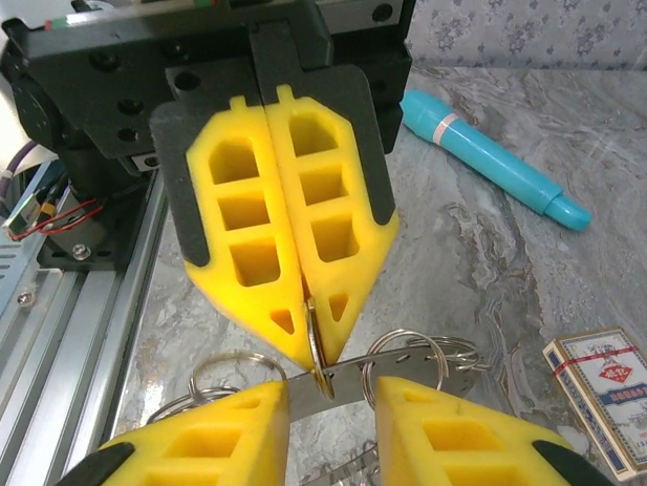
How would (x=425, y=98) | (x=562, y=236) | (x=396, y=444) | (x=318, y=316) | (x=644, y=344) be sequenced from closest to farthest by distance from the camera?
(x=396, y=444)
(x=318, y=316)
(x=644, y=344)
(x=562, y=236)
(x=425, y=98)

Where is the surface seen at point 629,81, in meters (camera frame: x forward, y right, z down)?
(0.610, 0.465, -0.245)

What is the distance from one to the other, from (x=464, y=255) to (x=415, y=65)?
36.9 centimetres

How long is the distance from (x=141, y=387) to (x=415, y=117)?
0.38m

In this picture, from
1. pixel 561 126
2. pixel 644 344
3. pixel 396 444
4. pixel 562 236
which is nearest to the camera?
pixel 396 444

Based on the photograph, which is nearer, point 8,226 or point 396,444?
point 396,444

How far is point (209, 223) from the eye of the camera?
0.09 metres

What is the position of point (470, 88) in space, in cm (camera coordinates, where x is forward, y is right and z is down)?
(56.7, 20.5, -21.5)

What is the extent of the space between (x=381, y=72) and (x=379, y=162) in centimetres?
4.9

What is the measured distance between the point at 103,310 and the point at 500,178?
14.82 inches

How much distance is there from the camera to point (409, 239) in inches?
14.60

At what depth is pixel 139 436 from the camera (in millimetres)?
68

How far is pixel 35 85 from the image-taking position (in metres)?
0.28

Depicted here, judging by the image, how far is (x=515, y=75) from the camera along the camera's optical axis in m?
0.60

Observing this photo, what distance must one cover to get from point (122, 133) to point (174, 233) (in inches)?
10.08

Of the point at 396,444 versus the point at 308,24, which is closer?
the point at 396,444

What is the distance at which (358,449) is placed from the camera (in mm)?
251

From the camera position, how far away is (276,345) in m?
0.09

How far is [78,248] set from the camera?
0.33 m

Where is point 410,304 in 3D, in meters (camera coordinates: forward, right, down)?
(0.324, 0.069, 0.049)

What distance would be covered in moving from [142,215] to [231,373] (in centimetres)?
17.7

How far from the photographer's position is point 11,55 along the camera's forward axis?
0.897 feet
